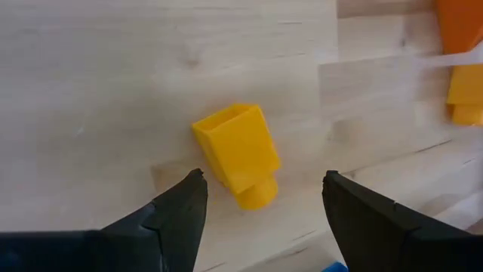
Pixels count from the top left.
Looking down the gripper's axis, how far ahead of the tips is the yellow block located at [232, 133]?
1.5 cm
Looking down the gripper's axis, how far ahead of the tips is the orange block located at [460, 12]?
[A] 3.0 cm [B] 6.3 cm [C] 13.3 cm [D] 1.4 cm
C
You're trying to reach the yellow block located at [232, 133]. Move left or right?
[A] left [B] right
A
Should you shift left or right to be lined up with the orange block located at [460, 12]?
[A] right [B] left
A
